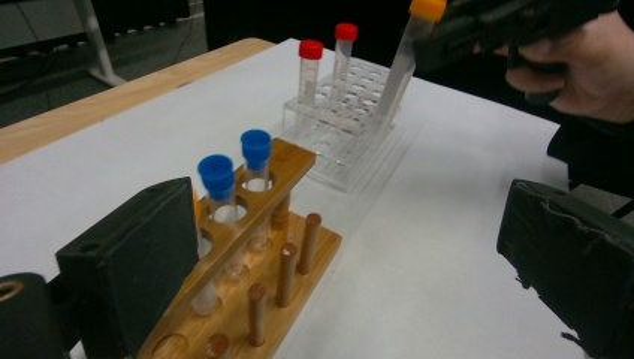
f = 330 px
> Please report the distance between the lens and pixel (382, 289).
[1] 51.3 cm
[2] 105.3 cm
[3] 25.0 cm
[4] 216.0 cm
3
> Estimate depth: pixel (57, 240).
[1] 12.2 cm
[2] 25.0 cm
2
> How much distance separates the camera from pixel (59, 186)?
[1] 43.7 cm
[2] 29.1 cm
2
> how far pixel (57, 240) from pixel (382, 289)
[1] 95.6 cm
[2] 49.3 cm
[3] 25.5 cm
3
